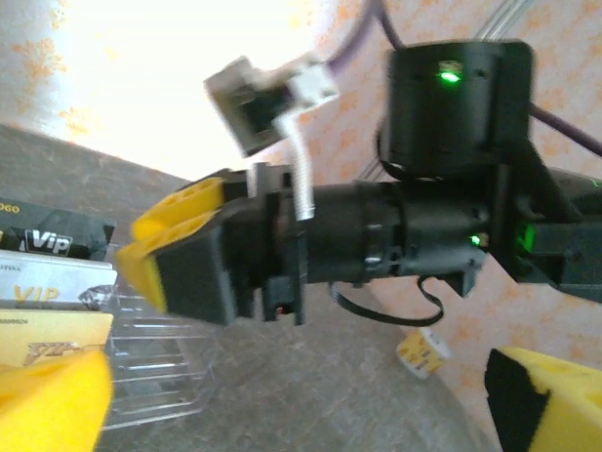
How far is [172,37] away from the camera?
54.4 centimetres

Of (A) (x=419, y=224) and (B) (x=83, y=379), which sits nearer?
(B) (x=83, y=379)

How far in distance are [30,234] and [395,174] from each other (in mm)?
250

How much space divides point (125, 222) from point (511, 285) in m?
0.69

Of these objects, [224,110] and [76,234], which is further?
[76,234]

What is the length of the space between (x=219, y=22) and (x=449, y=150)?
0.50 meters

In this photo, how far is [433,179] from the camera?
21.1 centimetres

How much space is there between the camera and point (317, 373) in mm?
513

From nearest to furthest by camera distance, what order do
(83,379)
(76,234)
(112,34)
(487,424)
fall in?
(83,379)
(76,234)
(112,34)
(487,424)

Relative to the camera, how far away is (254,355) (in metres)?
0.46

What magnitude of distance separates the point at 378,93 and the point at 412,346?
519 mm

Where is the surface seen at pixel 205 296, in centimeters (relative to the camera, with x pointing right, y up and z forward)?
(-4.8, -3.5, 19.0)

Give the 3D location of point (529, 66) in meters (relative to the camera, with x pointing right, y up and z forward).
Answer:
(0.109, 0.076, 0.183)

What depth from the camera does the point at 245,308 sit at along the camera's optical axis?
0.664 feet

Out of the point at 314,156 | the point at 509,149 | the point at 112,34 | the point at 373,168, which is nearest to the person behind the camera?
the point at 509,149

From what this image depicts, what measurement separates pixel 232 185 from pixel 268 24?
484 millimetres

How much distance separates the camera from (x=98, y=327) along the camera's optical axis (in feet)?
0.94

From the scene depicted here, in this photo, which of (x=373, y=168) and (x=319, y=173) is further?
(x=373, y=168)

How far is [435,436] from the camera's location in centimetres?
57.4

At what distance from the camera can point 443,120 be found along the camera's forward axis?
0.19 meters

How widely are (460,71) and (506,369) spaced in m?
0.14

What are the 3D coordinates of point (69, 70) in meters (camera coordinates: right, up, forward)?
(-0.310, 0.208, 0.505)

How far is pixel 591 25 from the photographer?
2.372 ft
